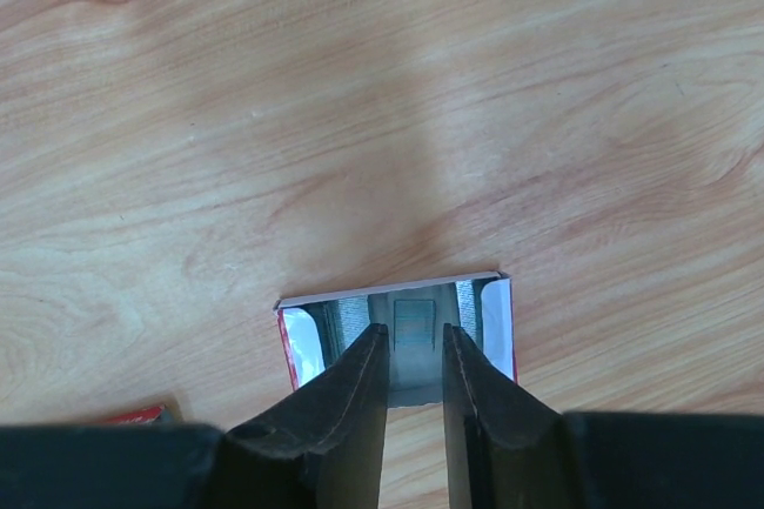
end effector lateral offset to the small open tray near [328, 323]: Left 0.8 in.
